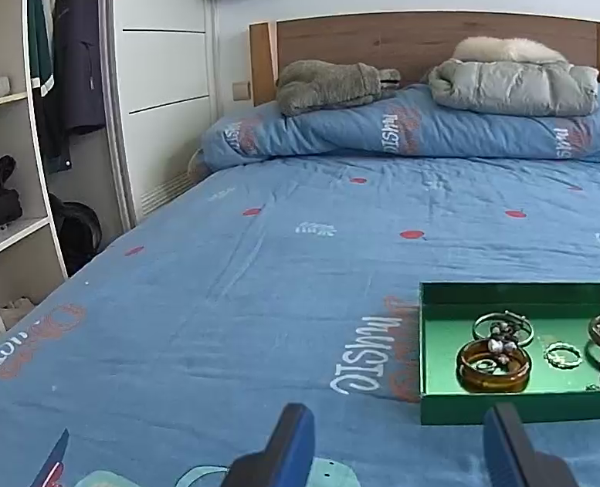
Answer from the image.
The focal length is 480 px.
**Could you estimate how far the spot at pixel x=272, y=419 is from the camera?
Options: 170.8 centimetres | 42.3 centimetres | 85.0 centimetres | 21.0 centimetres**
42.3 centimetres

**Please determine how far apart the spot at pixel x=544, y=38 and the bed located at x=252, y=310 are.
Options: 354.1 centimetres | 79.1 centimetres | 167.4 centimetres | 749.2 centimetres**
167.4 centimetres

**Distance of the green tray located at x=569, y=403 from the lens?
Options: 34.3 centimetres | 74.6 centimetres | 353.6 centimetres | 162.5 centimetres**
34.3 centimetres

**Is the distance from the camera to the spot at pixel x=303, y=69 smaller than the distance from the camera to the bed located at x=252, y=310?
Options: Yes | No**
No

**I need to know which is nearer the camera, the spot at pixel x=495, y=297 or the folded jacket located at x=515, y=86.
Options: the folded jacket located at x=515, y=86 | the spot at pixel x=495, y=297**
the spot at pixel x=495, y=297

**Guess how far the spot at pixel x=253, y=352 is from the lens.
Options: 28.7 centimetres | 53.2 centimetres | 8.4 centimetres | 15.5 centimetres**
53.2 centimetres

